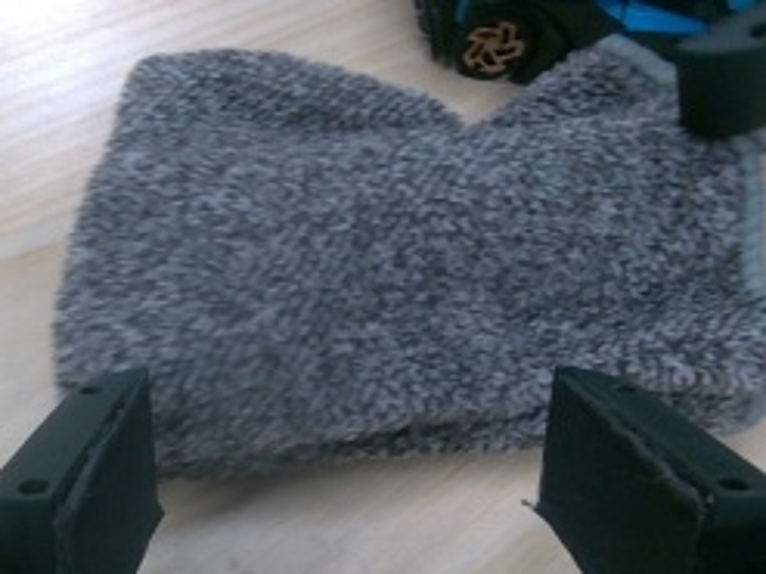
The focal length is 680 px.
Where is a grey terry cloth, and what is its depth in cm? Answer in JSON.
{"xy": [351, 259], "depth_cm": 11.9}
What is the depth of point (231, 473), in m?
0.14
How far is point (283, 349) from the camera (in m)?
0.11
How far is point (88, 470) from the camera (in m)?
0.07
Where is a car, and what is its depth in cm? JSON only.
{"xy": [500, 38], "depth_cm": 18.9}
